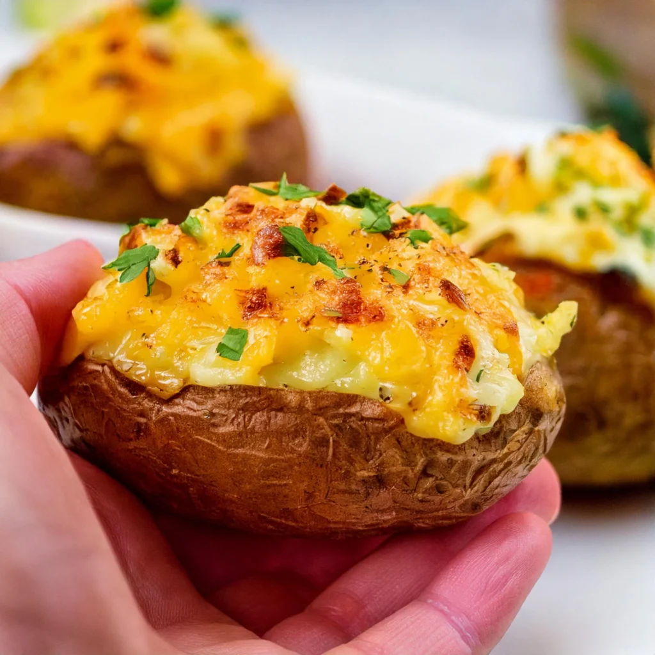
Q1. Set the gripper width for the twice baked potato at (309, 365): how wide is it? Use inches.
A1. 2.6

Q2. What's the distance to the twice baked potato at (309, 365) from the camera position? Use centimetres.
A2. 24.4

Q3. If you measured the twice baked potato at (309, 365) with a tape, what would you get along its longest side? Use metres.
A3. 0.097

